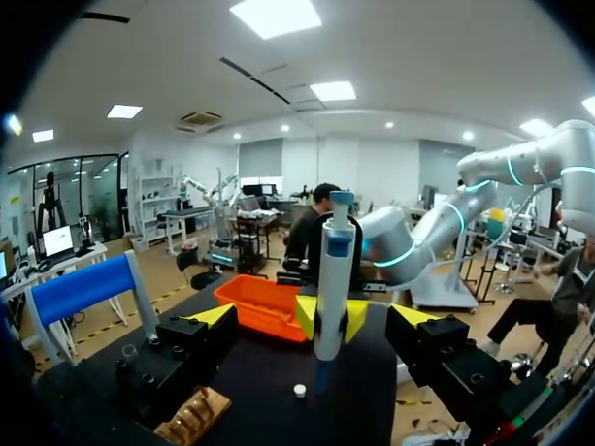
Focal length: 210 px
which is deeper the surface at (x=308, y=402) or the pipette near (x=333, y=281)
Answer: Farther: the surface at (x=308, y=402)
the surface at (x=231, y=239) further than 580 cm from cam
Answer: No.
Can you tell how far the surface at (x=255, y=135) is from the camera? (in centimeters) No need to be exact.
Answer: Depth: 522 cm.
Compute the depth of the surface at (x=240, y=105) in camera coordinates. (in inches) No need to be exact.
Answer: Around 124 in.
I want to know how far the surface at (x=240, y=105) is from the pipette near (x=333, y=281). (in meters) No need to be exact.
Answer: Roughly 3.84 m in a straight line.
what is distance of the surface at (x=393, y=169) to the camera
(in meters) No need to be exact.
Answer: The depth is 4.63 m.
